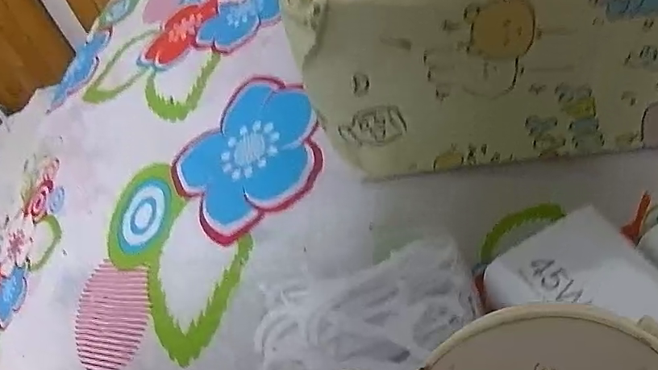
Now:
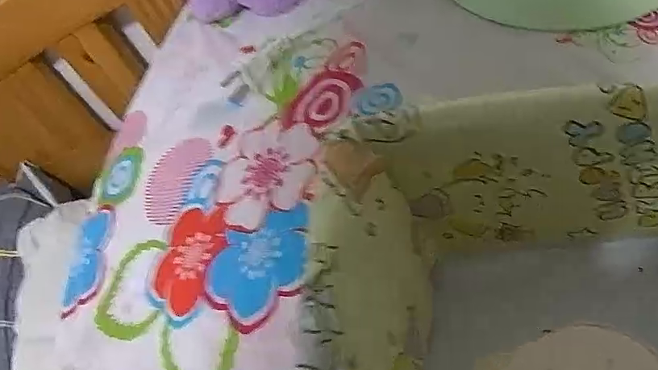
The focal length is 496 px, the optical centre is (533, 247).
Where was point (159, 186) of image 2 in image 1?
[158, 1]
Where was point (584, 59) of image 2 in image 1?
out of view
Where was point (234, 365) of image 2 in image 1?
[214, 75]
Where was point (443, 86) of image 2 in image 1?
out of view
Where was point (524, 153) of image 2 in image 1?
out of view
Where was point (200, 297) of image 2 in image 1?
[190, 47]
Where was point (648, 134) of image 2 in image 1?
out of view
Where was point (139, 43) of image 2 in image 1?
out of view
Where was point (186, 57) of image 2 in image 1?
out of view
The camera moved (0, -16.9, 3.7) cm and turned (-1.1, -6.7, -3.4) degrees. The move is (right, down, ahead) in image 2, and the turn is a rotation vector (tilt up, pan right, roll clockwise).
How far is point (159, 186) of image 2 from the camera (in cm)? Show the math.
Match in image 1: (158, 1)
Lens distortion: too large to triangulate
Estimated depth ~ 25.5 cm
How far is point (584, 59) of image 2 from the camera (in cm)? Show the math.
Match in image 1: out of view, so can't triangulate
Estimated depth ~ 27.4 cm
